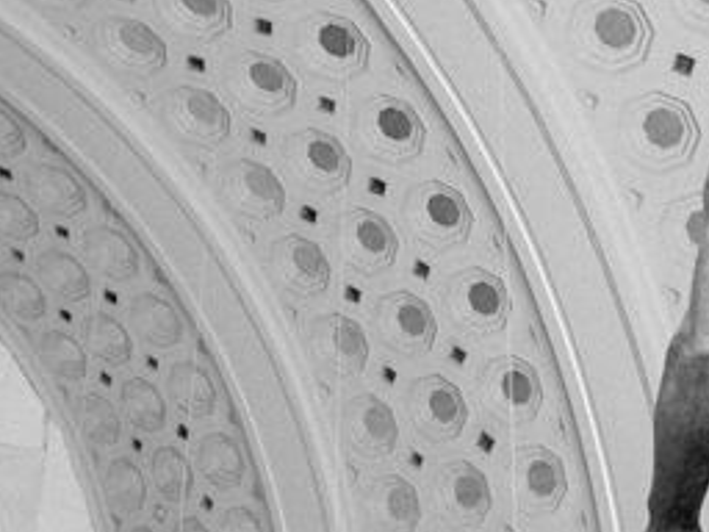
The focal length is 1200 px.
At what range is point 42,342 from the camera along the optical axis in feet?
49.1

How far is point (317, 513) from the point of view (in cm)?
1238

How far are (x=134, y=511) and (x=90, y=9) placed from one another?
6525mm

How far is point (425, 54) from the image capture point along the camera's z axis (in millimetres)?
9552

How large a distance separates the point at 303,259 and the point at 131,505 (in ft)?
16.5

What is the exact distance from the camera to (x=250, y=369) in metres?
12.3

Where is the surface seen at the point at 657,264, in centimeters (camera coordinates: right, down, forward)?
(235, -1, 910)

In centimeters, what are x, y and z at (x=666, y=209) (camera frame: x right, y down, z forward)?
(237, -43, 899)

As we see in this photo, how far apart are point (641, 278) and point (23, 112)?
646 cm

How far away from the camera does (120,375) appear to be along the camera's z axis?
558 inches

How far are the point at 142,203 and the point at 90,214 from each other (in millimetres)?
982

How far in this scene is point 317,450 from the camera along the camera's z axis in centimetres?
1210

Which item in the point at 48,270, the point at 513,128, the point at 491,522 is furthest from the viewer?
the point at 48,270

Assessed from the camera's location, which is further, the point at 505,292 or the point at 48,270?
the point at 48,270

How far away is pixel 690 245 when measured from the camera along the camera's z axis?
8874 millimetres

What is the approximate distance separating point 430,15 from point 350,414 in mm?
4291

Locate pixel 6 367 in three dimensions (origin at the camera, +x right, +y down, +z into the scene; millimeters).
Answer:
(-5014, 1493, 17826)

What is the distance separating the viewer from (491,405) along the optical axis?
35.0ft

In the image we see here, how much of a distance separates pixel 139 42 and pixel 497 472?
5.10 m

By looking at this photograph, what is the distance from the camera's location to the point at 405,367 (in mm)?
11243

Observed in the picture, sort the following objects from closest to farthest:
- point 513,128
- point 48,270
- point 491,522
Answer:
point 513,128, point 491,522, point 48,270

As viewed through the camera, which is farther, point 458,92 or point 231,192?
point 231,192

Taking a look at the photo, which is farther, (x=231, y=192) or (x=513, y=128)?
(x=231, y=192)
